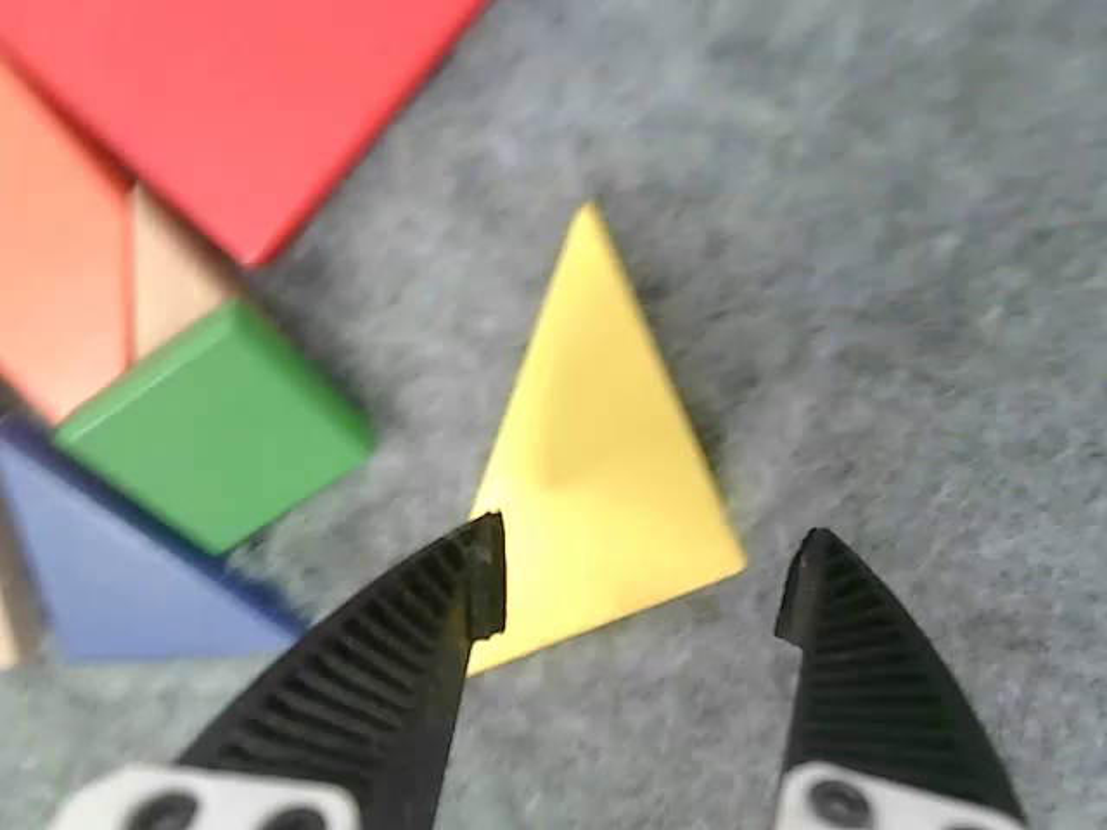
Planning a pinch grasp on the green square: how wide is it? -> About 1.5 inches.
